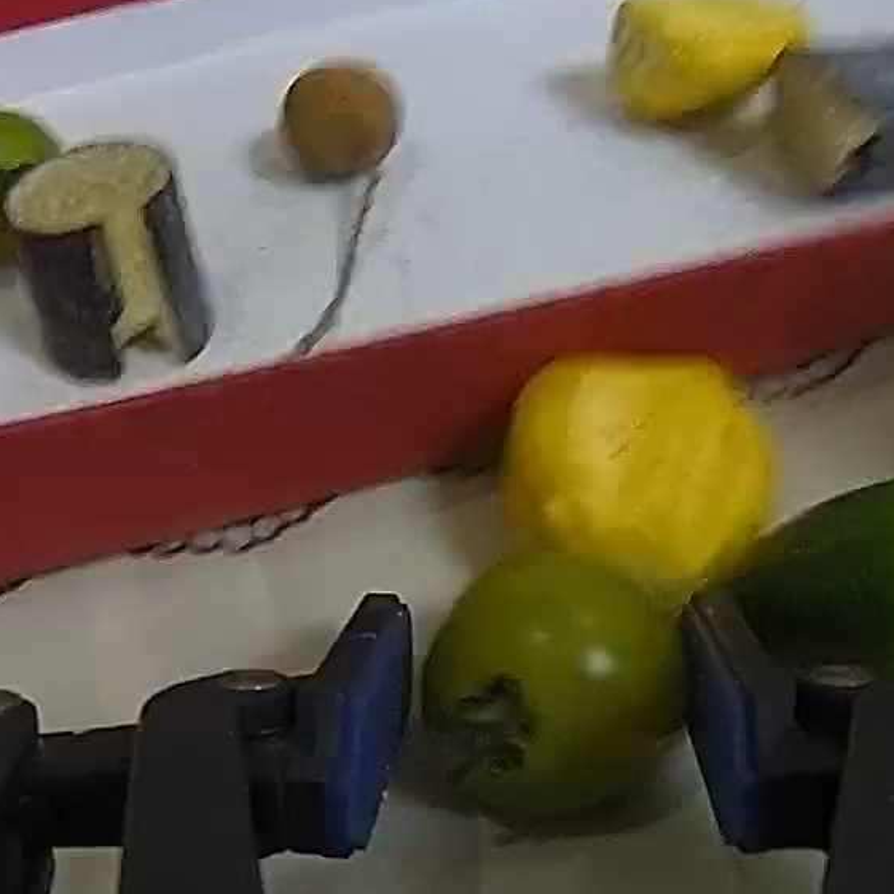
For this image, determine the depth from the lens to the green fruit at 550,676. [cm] Close to 12.9 cm.
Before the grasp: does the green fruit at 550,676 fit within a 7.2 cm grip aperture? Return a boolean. true
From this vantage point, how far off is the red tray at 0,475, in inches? About 6.5 in from the camera.
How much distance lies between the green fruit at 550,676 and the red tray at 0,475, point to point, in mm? The distance is about 92 mm.
